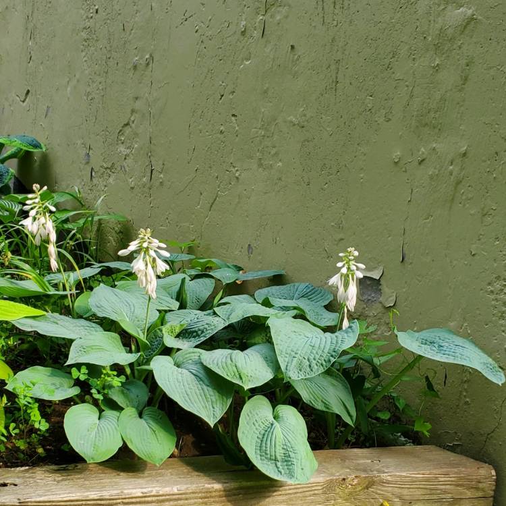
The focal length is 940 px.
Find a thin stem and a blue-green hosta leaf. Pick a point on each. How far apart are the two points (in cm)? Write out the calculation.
Thin stem: at (380, 397), depth ~ 212.4 cm
Blue-green hosta leaf: at (307, 346), depth ~ 196.0 cm
Gap in the image plane ~ 21.5 cm
Depth gap = 212.4 - 196.0 = 16.4 cm
Straight-line distance = sqrt(gap in the image plane**2 + depth gap**2) = sqrt(21.5**2 + 16.4**2) = 27.0 cm
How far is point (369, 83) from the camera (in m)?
2.42
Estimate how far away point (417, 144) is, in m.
2.27
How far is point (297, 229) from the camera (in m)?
2.66
